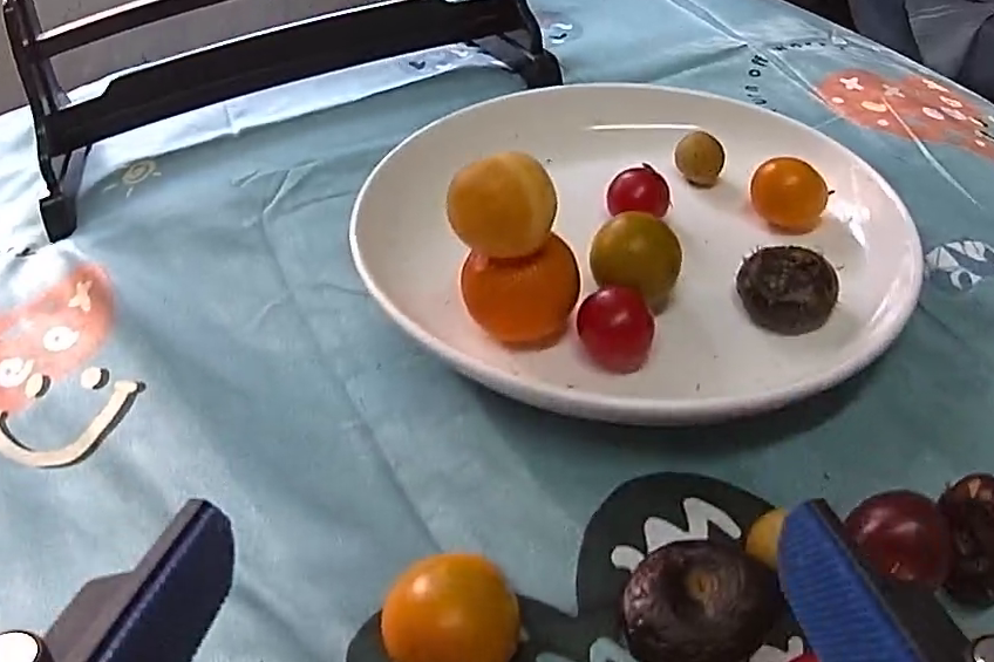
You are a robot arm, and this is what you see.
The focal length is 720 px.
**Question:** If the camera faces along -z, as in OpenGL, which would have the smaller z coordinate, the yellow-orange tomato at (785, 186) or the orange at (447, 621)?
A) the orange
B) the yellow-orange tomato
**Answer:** B) the yellow-orange tomato

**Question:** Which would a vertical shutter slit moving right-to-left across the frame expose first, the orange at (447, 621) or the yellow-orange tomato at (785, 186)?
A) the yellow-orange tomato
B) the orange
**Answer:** A) the yellow-orange tomato

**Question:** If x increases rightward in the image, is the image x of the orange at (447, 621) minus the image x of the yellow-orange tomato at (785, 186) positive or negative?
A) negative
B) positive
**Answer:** A) negative

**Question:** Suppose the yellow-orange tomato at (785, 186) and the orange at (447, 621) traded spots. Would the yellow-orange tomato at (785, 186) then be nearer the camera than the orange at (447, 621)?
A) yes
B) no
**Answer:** A) yes

